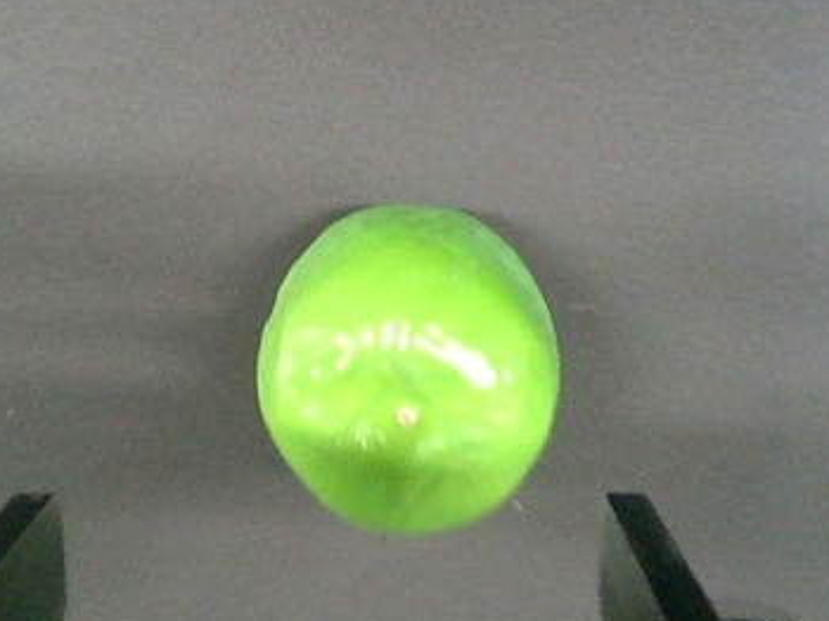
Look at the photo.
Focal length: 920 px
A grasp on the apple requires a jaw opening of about 3 inches.
